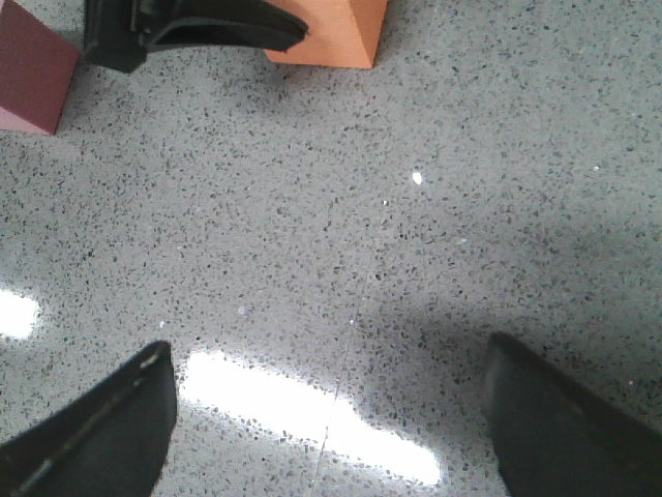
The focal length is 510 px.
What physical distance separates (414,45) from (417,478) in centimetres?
22.2

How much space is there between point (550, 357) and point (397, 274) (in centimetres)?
7.9

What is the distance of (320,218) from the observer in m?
0.274

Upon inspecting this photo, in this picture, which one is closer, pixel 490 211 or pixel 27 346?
pixel 490 211

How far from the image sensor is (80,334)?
294mm

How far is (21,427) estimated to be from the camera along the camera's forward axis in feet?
0.954

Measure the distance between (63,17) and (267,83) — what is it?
16.4 cm

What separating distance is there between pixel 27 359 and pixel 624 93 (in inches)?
13.87

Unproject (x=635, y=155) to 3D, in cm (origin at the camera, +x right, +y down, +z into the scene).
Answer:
(14.5, -3.8, 24.2)

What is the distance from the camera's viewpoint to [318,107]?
28.9 cm

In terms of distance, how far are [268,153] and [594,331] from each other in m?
0.188

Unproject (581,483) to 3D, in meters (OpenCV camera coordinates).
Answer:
(0.038, 0.037, 0.076)

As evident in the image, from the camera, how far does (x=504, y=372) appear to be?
103 mm

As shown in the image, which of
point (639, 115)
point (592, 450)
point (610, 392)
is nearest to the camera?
point (592, 450)

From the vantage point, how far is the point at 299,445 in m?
0.251

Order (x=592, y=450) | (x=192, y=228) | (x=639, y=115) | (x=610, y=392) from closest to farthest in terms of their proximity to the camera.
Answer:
(x=592, y=450)
(x=610, y=392)
(x=639, y=115)
(x=192, y=228)

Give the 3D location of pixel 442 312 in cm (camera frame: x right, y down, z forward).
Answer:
(5.6, 3.7, 24.8)

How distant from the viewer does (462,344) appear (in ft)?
0.796

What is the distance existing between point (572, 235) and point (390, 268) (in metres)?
0.087

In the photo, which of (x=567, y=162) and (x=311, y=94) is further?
(x=311, y=94)

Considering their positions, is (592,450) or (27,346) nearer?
(592,450)

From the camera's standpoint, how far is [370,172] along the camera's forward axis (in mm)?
273

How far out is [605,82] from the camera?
0.831ft
